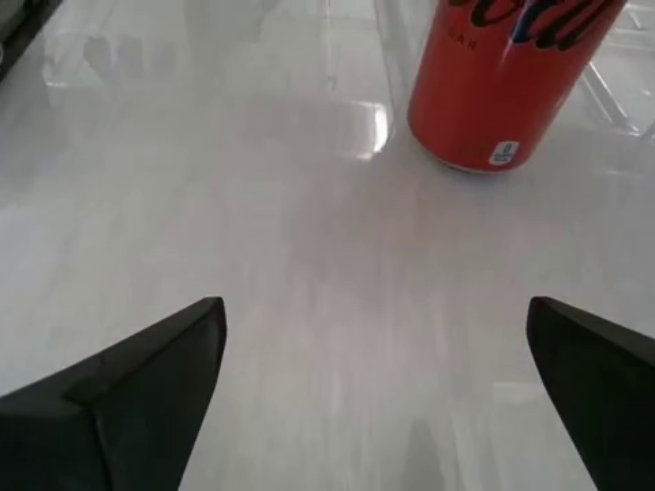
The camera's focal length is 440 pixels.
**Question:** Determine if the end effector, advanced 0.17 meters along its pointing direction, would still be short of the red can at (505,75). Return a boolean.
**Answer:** false

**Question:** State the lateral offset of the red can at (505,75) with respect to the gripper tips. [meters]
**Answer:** Approximately 0.055 meters to the right.

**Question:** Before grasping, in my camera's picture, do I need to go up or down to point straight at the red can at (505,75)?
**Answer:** It's up.

